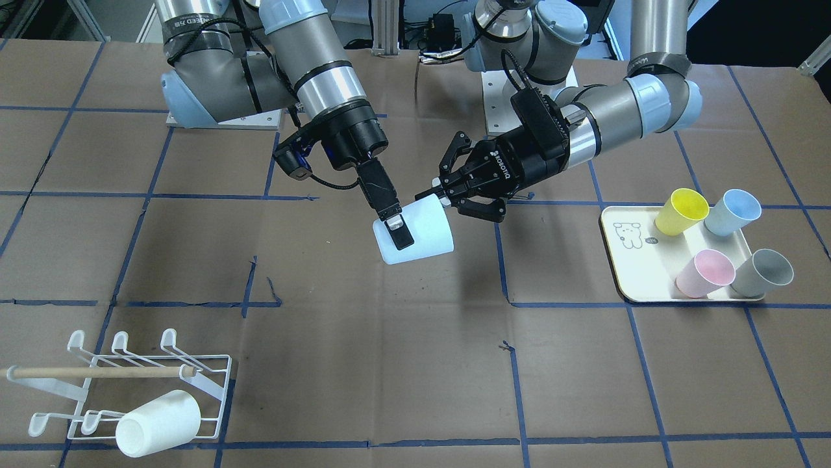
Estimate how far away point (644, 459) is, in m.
0.742
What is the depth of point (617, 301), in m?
0.878
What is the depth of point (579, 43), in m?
0.955
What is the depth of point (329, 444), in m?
0.733
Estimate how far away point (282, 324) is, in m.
0.828
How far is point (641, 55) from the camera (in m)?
0.658
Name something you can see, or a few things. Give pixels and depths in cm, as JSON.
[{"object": "grey ikea cup", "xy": [760, 274], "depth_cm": 85.5}, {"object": "pink ikea cup", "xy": [709, 271], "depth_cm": 88.0}, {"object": "aluminium frame post", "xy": [385, 12], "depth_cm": 108.5}]
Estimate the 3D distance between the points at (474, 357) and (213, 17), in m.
0.660
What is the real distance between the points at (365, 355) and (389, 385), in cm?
6.8
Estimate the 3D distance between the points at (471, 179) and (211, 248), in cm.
59.3
